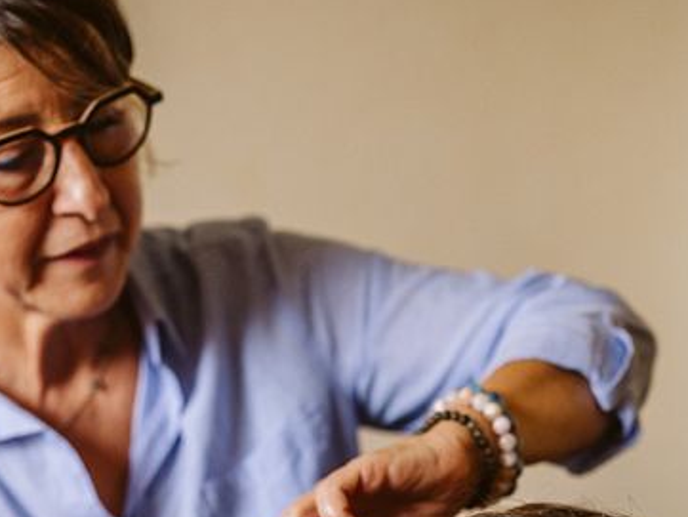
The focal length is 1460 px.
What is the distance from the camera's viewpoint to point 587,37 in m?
2.63

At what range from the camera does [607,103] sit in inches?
105

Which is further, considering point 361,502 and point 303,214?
point 303,214

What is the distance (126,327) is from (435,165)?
0.99 meters

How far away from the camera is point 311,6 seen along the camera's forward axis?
6.73ft

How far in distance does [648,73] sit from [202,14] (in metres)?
1.21

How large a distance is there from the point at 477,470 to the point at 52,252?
39 centimetres

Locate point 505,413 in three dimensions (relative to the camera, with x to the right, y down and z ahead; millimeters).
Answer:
(133, 127, 1203)

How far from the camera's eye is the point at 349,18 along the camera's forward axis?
2.12 meters

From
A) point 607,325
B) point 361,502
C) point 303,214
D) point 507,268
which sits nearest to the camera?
point 361,502

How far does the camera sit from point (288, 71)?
201cm

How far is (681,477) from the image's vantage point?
117 inches

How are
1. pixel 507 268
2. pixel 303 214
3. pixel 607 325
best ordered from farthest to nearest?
pixel 507 268, pixel 303 214, pixel 607 325

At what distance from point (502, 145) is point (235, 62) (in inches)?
27.1

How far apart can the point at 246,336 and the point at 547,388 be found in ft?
1.00

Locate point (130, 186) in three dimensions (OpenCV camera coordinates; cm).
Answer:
(-18, -6, 122)

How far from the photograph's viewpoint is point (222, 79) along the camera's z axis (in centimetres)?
189

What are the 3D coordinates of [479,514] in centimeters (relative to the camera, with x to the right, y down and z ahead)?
(11, 21, 118)

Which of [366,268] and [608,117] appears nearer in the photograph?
[366,268]

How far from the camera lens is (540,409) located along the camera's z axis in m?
1.27

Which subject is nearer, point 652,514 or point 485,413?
point 485,413

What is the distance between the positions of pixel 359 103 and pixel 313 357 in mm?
784

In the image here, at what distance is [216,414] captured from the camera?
1.37m
